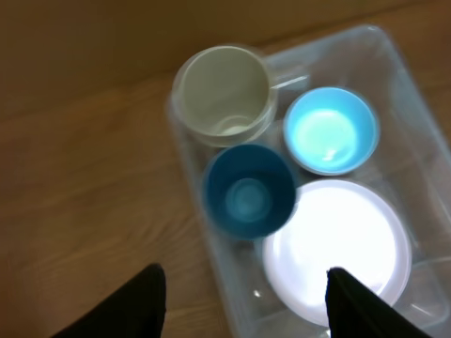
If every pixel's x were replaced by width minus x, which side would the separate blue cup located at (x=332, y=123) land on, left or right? Left.
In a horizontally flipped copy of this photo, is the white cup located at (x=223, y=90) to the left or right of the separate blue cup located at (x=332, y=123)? Right.
